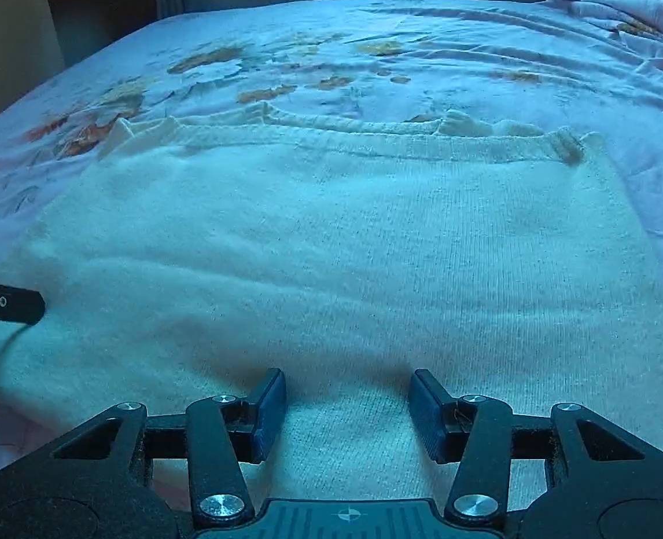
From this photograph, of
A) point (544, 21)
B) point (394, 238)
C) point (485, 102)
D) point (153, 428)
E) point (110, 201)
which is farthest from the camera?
point (544, 21)

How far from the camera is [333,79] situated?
17.32 inches

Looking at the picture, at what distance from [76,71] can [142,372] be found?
946mm

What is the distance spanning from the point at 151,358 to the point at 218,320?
3.5 centimetres

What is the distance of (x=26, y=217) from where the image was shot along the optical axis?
1.037 ft

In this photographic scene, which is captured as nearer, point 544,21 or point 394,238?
point 394,238

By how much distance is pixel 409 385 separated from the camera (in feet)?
0.498

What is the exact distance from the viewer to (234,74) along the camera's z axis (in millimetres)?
494

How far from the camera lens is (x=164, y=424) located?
0.087m

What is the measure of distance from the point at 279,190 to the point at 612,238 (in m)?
0.197

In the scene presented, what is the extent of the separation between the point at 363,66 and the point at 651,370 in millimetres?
433

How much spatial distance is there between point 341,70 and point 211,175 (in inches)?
9.89

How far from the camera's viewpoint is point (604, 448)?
0.069m

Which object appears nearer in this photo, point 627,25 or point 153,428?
point 153,428

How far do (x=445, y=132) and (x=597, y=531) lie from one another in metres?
0.306

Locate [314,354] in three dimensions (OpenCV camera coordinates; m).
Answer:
(-0.007, 0.034, 0.171)

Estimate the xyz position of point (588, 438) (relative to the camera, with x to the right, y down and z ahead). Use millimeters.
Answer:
(53, 35, 74)

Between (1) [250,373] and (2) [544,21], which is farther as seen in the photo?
(2) [544,21]

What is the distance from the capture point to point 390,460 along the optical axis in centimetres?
13.9

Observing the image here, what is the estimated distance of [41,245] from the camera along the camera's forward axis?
23.7 centimetres

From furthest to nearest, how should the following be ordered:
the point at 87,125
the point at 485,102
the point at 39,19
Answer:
the point at 39,19, the point at 87,125, the point at 485,102

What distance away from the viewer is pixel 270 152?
307 millimetres

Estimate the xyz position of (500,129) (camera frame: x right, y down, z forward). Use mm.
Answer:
(129, -109, 303)
